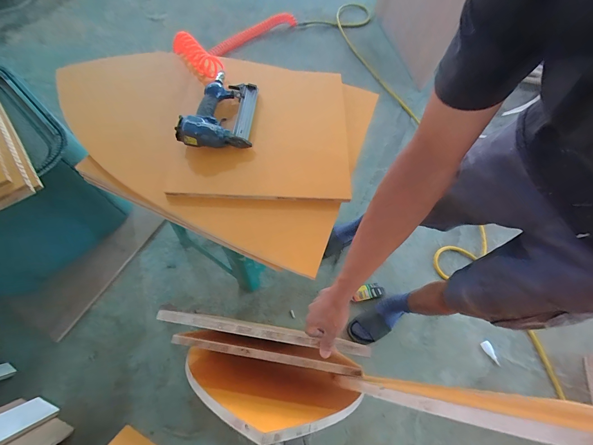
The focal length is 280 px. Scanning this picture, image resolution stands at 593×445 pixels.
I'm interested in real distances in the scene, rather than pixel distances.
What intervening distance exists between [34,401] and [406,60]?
2.164m

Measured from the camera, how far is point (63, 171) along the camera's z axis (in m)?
0.818

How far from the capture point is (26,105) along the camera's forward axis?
0.910 metres

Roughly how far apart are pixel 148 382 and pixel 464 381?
113.2 cm

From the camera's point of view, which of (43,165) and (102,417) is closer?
(43,165)

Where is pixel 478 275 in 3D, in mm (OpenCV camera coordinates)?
(387, 112, 593)

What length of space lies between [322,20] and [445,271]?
1.597m

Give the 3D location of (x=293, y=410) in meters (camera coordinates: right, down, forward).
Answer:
(-0.006, 0.361, 0.538)

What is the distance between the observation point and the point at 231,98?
746mm

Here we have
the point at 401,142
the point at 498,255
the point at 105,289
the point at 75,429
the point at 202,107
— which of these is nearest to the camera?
the point at 498,255

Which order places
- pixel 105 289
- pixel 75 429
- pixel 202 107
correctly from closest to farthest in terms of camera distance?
pixel 202 107, pixel 75 429, pixel 105 289

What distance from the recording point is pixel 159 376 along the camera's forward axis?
965 mm

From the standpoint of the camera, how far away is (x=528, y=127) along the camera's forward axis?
43.2 cm

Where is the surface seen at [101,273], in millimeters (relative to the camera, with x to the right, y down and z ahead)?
(-762, 198, 1092)

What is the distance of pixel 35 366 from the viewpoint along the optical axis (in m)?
0.923

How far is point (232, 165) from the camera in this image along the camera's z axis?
0.696 meters

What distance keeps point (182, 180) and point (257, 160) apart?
7.31 inches

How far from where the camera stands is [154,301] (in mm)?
1066

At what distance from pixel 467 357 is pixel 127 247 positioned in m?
1.408

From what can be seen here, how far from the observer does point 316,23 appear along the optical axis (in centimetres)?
168.8

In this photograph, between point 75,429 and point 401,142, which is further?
point 401,142

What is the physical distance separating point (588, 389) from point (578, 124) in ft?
4.505

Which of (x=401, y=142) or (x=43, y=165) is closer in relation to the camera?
(x=43, y=165)
